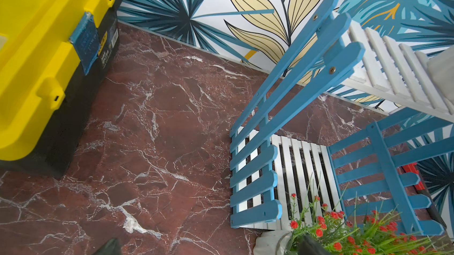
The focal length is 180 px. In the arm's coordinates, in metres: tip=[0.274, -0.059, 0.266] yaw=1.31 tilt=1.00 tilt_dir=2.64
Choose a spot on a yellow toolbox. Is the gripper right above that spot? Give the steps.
Yellow toolbox: at (17, 22)
Going straight down, the gripper lands at: (158, 243)
Error right in the picture ≈ -0.193 m
Error up in the picture ≈ 0.201 m
Picture right, in the arm's axes = (cos(yaw), sin(yaw)) = (cos(1.31), sin(1.31)) = (0.258, 0.966)
Picture up, in the arm's axes = (-sin(yaw), cos(yaw)) = (-0.966, 0.258)
Move = error right × picture right + error up × picture up = -0.193 × (0.258, 0.966) + 0.201 × (-0.966, 0.258) = (-0.244, -0.135) m
Goal = tip + move = (0.274, -0.059) + (-0.244, -0.135) = (0.030, -0.194) m
Length of the move = √((-0.244)² + (-0.135)²) = 0.279 m
Lined up (within 0.02 m)? 0.279 ≥ 0.02, so no
